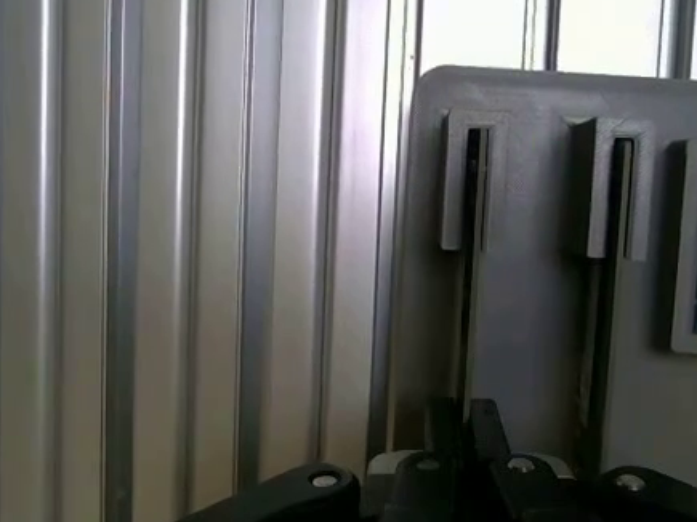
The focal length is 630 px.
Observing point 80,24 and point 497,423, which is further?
point 80,24

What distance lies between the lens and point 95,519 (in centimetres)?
19.8

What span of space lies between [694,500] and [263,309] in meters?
0.13

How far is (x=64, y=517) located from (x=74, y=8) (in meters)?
0.15

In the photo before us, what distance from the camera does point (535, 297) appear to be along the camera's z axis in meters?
0.17

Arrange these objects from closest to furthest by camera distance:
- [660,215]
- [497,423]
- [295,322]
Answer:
[497,423]
[660,215]
[295,322]

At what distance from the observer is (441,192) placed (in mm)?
162

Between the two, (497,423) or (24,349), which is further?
(24,349)

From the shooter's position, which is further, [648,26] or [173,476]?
[173,476]

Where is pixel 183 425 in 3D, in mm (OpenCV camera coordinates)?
(-49, 49, 195)

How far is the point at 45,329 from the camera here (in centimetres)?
19.4

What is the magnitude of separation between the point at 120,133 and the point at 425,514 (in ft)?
0.48

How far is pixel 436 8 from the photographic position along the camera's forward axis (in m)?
0.18

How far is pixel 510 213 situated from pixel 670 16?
7.7cm

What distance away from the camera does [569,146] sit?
0.17 metres

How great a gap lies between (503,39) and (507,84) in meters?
0.02

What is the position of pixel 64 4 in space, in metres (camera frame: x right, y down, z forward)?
(-0.081, -0.074, 0.186)

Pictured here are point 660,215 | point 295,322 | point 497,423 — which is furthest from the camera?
point 295,322

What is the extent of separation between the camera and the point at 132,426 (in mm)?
197

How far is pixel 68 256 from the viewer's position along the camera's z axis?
0.631ft

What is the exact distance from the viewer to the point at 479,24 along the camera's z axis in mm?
176

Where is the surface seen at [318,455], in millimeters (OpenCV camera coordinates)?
(-9, 58, 192)

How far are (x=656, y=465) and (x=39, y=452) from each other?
18.1 centimetres
